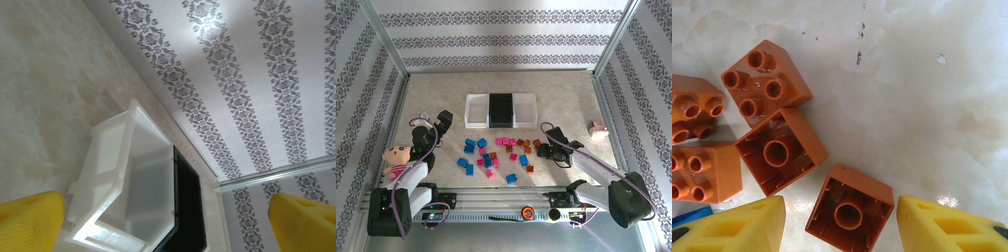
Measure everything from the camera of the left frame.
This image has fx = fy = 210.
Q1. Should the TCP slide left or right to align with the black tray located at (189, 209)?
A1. right

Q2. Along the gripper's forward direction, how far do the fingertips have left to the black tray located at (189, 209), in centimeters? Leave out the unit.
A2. 22.0

